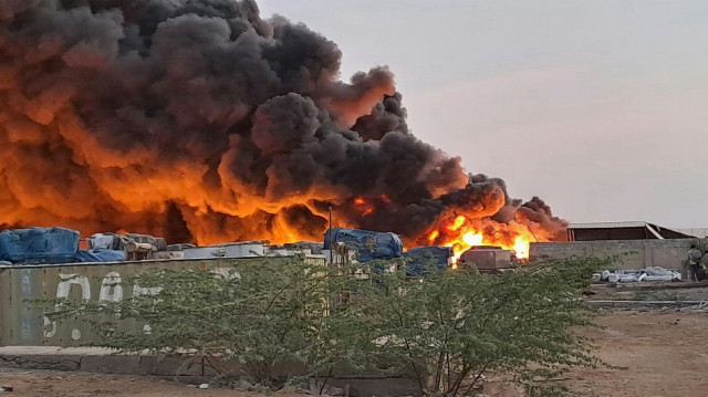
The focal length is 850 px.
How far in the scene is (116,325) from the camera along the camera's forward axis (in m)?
12.1

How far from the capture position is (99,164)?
36031 mm

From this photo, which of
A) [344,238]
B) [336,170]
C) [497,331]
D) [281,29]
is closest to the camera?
[497,331]

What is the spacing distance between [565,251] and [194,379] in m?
23.1

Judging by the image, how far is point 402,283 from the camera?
10289 mm

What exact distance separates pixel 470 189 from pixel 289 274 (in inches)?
971

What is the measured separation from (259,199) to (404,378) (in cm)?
2522

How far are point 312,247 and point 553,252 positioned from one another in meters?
11.1

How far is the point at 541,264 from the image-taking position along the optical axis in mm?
10094

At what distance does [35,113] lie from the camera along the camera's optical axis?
36.3 meters

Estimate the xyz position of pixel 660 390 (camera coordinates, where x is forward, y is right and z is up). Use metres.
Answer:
(11.48, 4.17, -2.62)

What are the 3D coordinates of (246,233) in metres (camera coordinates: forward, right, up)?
(37.19, -4.75, -1.56)

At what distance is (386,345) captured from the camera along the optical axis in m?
10.2

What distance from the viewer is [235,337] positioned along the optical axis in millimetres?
10320

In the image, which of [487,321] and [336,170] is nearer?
[487,321]

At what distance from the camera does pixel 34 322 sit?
13.0 meters

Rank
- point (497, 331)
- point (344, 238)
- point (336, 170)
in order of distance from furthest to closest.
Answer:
point (336, 170), point (344, 238), point (497, 331)

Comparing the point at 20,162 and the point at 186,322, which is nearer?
the point at 186,322

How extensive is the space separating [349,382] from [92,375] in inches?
137

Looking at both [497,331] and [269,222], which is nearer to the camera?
[497,331]

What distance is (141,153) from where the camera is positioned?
117ft

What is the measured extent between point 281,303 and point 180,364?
177 centimetres

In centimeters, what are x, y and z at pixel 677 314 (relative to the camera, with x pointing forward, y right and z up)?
(2072, 793, -285)
